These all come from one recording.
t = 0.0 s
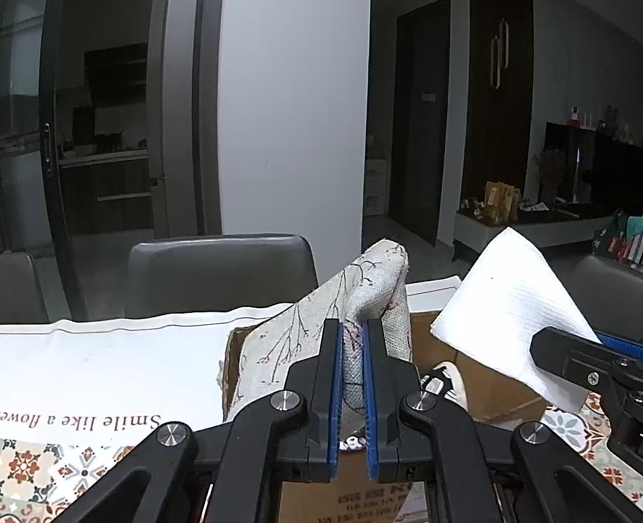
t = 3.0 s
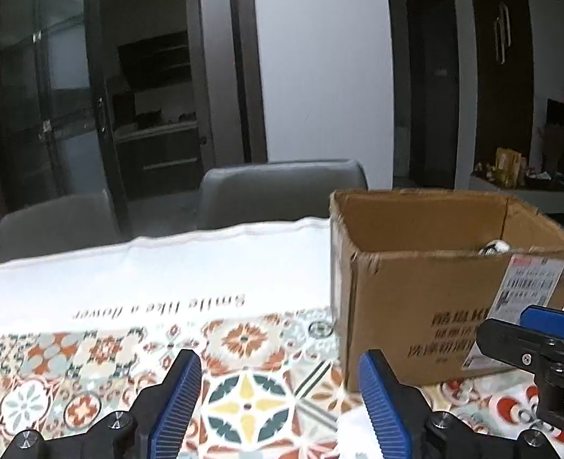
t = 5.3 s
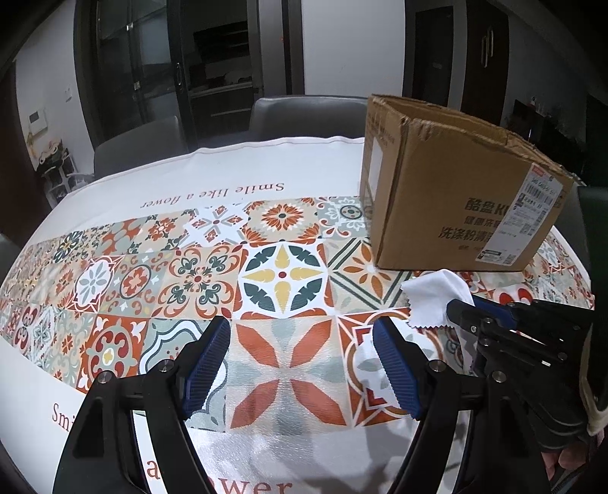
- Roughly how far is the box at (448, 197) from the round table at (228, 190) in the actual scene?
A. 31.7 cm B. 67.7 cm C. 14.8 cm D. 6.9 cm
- A
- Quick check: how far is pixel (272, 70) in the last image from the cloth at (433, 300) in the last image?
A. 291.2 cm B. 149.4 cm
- B
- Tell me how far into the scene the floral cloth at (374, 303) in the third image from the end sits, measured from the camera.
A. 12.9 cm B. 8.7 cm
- A
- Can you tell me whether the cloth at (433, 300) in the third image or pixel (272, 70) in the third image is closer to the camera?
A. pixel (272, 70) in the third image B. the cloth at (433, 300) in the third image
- B
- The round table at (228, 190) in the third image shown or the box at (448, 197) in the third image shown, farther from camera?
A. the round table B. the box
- A
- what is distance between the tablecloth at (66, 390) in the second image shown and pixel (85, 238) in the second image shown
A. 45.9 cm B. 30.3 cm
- A
